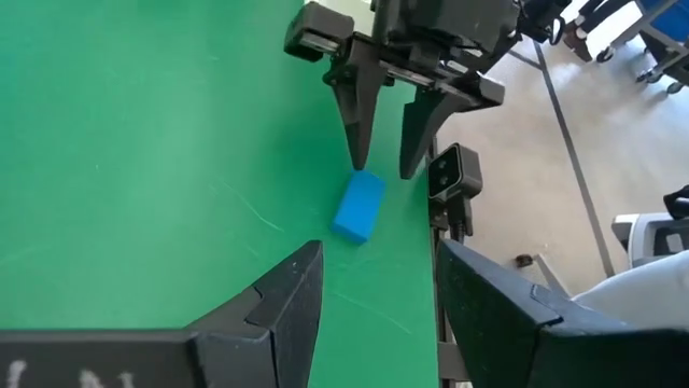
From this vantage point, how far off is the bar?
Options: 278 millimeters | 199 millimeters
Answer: 278 millimeters
